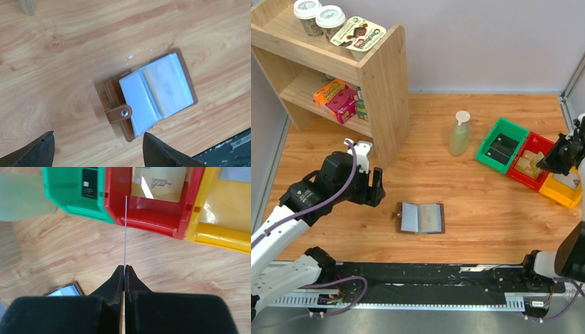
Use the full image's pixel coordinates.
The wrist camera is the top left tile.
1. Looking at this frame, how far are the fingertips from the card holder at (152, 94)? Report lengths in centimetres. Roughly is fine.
20 cm.
